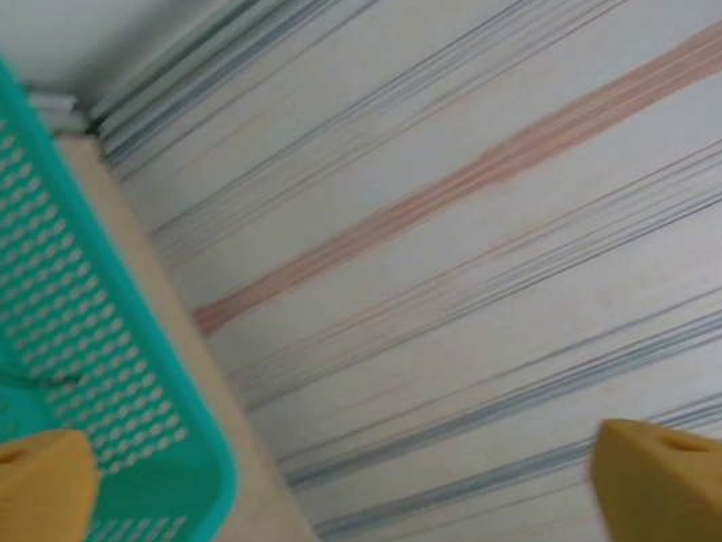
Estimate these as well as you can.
**Tell me the distance from the viewpoint to the spot at (555, 516). Give it in cm.**
57.9 centimetres

**Depth estimate for the spot at (407, 492), please. Give it in cm.**
61.4 centimetres

**More than 20 centimetres between the camera and the spot at (415, 139)?**
yep

